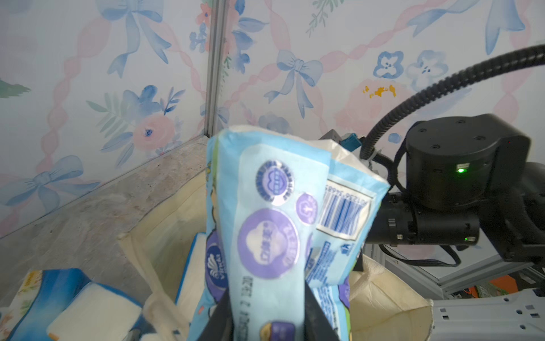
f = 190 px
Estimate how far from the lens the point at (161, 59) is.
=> Approx. 51.3 centimetres.
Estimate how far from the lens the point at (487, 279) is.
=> Approx. 54.6 centimetres.
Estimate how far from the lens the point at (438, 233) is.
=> Approx. 19.2 centimetres.
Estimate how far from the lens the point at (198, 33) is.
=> Approx. 56.6 centimetres.
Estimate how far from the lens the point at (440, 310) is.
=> Approx. 34.5 centimetres.
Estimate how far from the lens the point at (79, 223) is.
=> Approx. 44.8 centimetres.
